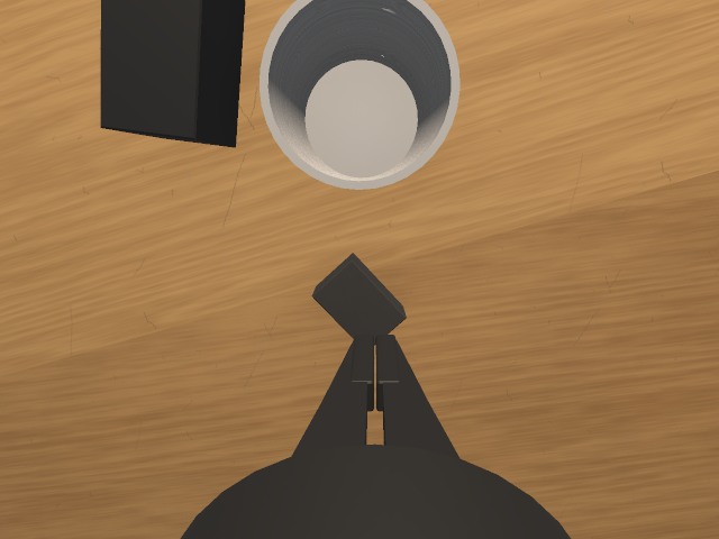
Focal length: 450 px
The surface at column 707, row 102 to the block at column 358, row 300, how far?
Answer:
Somewhere around 0.221 m.
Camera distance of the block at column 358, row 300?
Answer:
Estimated at 0.250 m.
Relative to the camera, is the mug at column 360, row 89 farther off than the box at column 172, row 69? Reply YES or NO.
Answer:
YES
